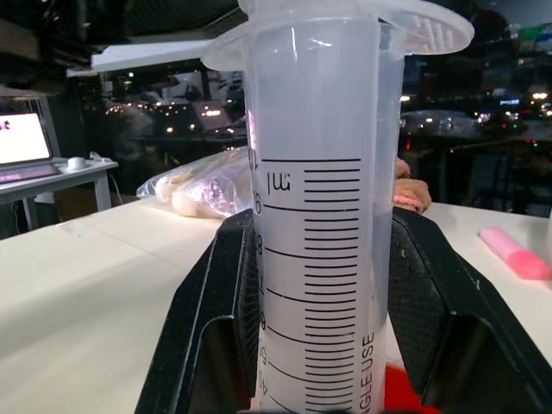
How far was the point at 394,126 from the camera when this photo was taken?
0.073 meters

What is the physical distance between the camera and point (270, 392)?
8.9 cm

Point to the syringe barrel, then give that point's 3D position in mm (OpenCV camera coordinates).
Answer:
(315, 258), at (10, 11, 73)

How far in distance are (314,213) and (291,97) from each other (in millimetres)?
24

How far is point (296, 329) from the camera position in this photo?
80mm

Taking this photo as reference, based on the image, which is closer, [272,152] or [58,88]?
[272,152]

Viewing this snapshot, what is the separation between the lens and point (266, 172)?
7.5 centimetres

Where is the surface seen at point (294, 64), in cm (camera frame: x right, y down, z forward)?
(0.5, -2.8, 6.7)

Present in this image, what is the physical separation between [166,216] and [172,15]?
53.3 centimetres

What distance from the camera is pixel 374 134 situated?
6.9cm

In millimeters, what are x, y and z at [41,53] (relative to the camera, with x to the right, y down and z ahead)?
(-66, -45, 98)

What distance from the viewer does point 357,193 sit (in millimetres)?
70

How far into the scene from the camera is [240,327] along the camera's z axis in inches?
2.37

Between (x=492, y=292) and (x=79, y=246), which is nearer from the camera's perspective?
(x=492, y=292)

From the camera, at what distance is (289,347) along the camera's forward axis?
0.083 metres

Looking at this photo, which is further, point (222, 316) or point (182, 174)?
point (182, 174)
